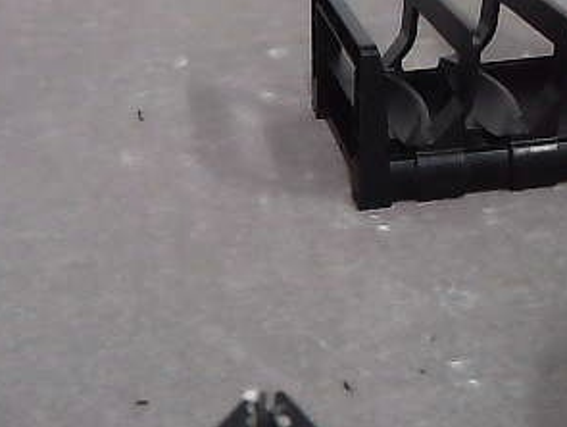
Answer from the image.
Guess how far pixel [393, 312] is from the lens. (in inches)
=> 13.4 in
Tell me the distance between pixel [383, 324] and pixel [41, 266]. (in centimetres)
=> 15.0 cm
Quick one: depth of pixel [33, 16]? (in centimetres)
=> 67.8 cm
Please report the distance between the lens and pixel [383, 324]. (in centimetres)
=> 33.3 cm
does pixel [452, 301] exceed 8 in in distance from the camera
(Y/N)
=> Y
